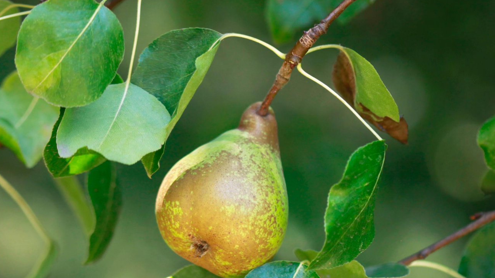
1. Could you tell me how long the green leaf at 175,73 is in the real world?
72 millimetres
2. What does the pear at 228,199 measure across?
59 millimetres
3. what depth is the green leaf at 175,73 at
381 millimetres
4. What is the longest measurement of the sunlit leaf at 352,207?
58 millimetres
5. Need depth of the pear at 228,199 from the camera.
364 millimetres
